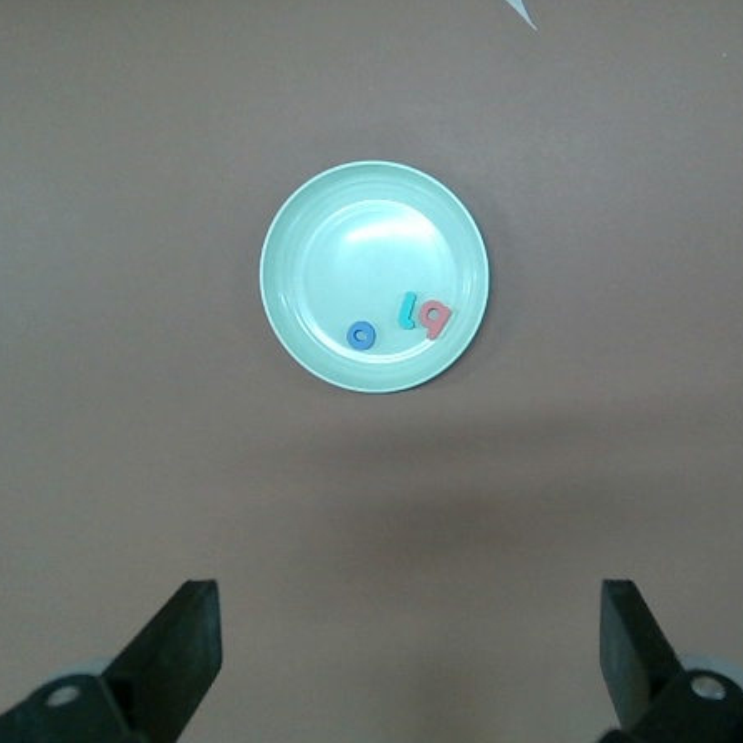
the green plate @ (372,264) approach depth from the fingertips (cm) ... 41.7
fingertip centering move for the green plate (cm; use signs: + is right and up) ... [-6.2, 10.2]
